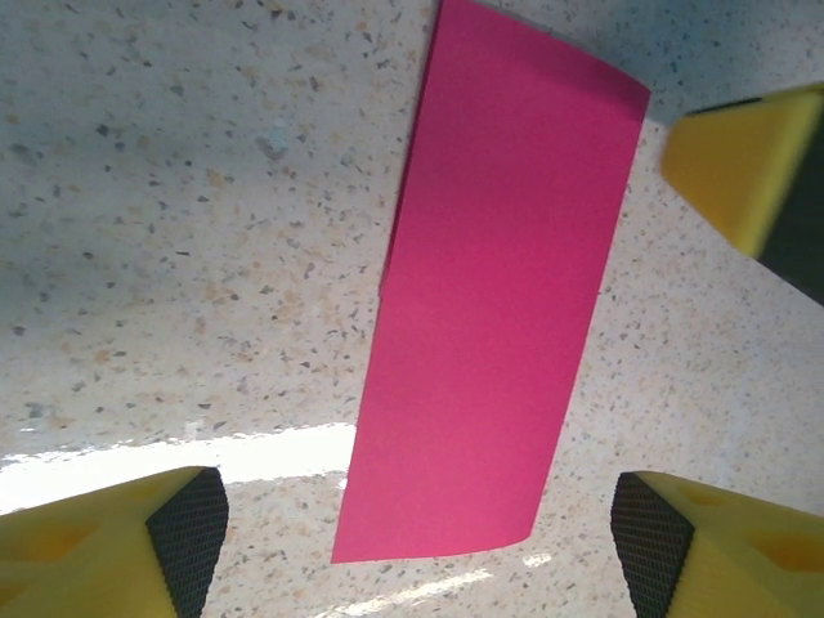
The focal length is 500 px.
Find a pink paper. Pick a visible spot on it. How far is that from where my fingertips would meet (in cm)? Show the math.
Where the fingertips would meet: at (418, 492), depth ~ 9.3 cm
Pink paper: at (524, 140), depth ~ 17.5 cm
Forward = object depth - fingertip depth = 17.5 - 9.3 = 8.2 cm
Right of the fingertips ~ 3.8 cm
Down from the fingertips ~ -9.3 cm
Total distance = sqrt(forward**2 + right**2 + down**2) = sqrt(8.2**2 + 3.8**2 + (-9.3)**2) = 13.0 cm
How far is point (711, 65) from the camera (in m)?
0.21
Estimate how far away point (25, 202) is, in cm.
11.3
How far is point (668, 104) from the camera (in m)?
0.20
